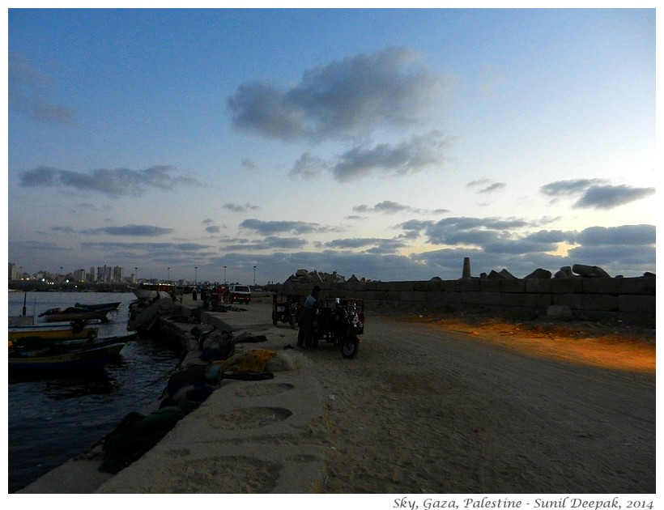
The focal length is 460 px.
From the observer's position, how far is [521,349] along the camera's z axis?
11812 millimetres

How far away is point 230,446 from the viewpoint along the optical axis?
4.29 m

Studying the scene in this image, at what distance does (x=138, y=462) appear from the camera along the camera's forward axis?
154 inches

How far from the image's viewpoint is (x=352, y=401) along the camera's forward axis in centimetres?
627

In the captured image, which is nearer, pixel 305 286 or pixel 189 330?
pixel 189 330

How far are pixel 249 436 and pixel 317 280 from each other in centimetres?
3942

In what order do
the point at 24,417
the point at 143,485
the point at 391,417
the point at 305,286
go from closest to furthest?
the point at 143,485, the point at 391,417, the point at 24,417, the point at 305,286

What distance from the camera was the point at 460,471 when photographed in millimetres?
3918

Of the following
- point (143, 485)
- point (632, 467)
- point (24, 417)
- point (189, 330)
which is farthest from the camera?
point (189, 330)

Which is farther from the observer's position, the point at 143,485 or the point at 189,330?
the point at 189,330

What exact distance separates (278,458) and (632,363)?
913 centimetres

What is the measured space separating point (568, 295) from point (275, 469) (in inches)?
626

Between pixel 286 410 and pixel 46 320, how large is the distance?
1625 inches

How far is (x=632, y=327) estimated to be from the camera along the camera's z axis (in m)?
13.8

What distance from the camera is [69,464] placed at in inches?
217

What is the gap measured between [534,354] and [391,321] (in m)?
9.86

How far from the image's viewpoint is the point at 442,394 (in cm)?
676

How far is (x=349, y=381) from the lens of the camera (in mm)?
7520

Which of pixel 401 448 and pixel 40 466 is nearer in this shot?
pixel 401 448

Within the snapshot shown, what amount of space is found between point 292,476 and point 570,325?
46.3 ft

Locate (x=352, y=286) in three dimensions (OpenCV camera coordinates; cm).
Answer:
(143, 222, 3183)

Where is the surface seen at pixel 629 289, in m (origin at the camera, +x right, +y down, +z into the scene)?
(9.51, 1.10, 14.63)

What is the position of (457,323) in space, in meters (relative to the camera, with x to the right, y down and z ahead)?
(5.13, 2.80, 18.77)
